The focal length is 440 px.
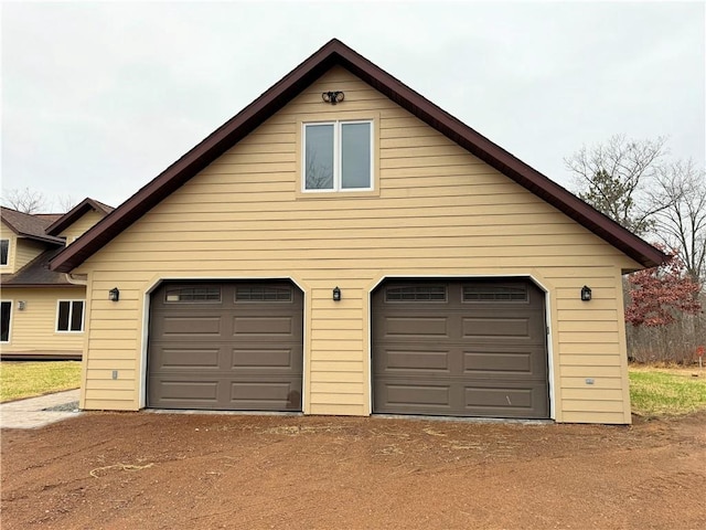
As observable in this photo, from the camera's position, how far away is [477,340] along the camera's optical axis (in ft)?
23.3

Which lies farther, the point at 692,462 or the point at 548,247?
the point at 548,247

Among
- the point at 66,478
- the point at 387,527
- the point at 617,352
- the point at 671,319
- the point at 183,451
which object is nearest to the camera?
the point at 387,527

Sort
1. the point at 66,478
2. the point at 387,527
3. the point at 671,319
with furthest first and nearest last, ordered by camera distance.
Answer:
the point at 671,319 > the point at 66,478 > the point at 387,527

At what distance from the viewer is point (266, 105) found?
7.38 metres

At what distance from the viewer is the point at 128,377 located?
7.57 meters

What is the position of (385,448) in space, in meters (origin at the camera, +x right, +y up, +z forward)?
(0.40, -2.25, 5.39)

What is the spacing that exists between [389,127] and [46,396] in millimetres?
8802

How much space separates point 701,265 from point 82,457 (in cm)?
2575

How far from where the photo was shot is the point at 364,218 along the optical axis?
292 inches

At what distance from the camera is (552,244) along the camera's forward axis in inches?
274

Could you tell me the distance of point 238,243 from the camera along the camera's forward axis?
7617 millimetres

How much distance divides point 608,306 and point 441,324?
2.53 m

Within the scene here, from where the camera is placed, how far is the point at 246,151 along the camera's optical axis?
7758 millimetres

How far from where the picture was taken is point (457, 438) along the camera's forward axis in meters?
5.81

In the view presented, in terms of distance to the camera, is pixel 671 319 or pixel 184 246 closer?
pixel 184 246

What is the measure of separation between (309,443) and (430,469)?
5.55 feet

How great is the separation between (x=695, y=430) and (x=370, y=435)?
4.81 metres

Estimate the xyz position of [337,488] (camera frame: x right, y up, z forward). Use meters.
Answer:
(-0.15, -2.11, 4.15)

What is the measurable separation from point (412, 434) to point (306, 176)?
4519mm

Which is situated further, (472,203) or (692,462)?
(472,203)

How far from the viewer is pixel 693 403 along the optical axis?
8445 mm

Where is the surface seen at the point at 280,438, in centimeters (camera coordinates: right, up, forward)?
(-96, -231, 584)
